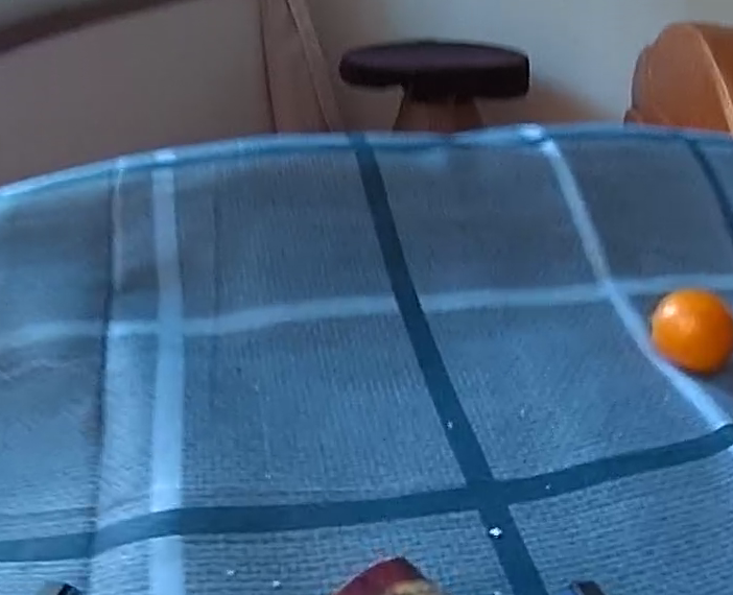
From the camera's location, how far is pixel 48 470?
20.8 cm

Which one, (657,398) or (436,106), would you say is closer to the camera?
(657,398)

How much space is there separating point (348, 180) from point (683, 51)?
4.266 feet

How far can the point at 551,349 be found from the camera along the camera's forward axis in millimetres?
262

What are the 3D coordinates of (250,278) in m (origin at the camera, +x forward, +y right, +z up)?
(0.282, -0.051, 0.009)

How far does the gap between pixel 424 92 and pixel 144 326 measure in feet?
5.826

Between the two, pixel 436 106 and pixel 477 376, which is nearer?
pixel 477 376

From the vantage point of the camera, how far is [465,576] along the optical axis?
0.558 ft

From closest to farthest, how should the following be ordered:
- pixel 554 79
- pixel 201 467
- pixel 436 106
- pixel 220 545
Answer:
1. pixel 220 545
2. pixel 201 467
3. pixel 436 106
4. pixel 554 79

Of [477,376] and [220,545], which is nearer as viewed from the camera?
[220,545]

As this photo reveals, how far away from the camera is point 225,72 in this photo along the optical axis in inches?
78.90

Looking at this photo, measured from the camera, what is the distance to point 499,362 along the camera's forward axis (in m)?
0.256

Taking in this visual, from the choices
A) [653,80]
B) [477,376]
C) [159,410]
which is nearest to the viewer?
[159,410]

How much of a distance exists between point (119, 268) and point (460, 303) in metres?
0.157

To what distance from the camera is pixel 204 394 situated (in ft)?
0.759

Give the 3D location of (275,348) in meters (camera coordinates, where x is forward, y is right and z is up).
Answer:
(0.256, -0.037, -0.020)

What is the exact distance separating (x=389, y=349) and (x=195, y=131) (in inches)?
70.98

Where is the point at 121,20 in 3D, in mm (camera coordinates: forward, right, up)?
(1499, -620, 763)

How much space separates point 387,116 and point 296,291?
209.9 cm

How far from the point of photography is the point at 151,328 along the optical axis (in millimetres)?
261

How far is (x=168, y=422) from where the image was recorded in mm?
217

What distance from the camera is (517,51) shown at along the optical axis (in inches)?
78.64

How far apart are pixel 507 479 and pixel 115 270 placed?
0.646 feet
